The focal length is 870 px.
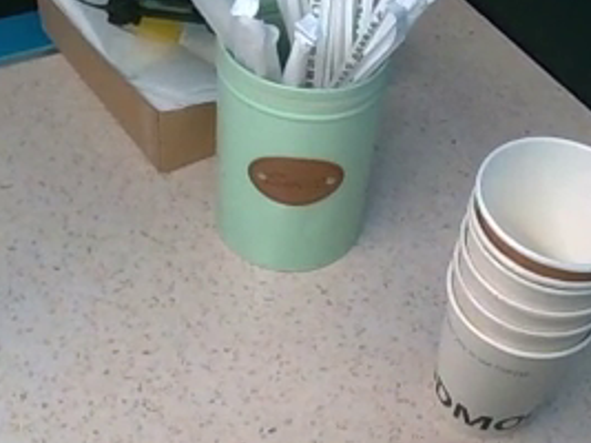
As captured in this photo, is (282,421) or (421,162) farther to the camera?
(421,162)

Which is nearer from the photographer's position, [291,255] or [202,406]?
[202,406]

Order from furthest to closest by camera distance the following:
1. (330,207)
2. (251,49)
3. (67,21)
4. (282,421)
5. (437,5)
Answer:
(437,5)
(67,21)
(330,207)
(282,421)
(251,49)

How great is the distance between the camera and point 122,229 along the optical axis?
2.022 feet

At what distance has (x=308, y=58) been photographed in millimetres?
466

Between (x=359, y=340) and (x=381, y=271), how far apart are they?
6.3 cm

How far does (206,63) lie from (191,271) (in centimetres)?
16.8

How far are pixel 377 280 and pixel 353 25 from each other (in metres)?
0.176

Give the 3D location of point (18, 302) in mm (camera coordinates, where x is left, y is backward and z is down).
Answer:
(176, -567, 52)

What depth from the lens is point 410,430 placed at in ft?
1.713

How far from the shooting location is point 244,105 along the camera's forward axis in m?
0.516

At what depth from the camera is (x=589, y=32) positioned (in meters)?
0.735

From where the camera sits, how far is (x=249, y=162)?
54.3cm

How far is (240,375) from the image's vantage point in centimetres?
54.2

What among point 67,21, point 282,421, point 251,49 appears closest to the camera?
point 251,49

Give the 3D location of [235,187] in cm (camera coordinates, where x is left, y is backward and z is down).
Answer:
(3.7, -56.7, -2.2)

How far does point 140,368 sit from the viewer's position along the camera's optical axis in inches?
21.22

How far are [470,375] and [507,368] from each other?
0.030m

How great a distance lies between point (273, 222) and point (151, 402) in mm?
137

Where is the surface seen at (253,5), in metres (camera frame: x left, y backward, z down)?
(0.020, -0.448, -0.109)

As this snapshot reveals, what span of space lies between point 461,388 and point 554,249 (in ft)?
0.335

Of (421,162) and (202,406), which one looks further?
(421,162)

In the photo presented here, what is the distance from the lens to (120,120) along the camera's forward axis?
2.229 feet
